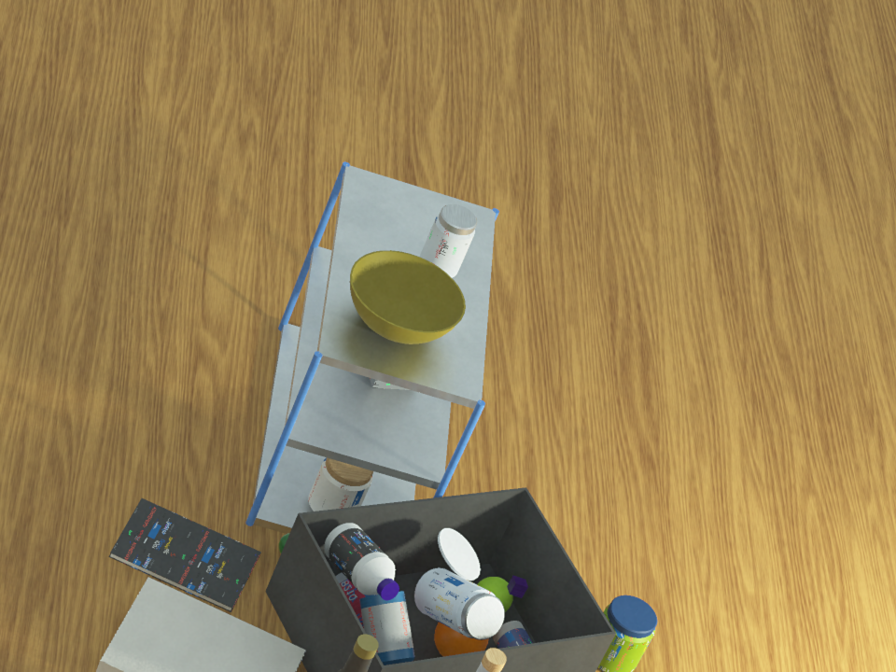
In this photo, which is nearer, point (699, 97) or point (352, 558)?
point (352, 558)

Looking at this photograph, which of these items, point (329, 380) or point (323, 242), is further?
point (323, 242)

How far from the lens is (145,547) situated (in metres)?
4.17

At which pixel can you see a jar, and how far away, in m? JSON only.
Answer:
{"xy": [629, 632], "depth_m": 4.255}

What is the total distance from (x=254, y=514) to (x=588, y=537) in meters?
0.58

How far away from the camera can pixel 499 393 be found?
4734 mm

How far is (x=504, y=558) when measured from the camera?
436.8cm

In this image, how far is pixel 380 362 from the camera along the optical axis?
13.499 ft

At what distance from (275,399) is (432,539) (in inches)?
15.51

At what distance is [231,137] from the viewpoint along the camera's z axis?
5.02 metres

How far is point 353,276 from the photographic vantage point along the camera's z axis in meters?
4.16

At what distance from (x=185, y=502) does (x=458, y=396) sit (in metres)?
0.48

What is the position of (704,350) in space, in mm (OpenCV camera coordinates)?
(457, 26, 5015)

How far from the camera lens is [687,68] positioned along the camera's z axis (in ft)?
18.74

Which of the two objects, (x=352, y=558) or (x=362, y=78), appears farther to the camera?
(x=362, y=78)

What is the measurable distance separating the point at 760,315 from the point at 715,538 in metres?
0.65

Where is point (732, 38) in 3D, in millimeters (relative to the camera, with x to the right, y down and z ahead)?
(592, -620, 5858)

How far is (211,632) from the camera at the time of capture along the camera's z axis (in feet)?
13.32
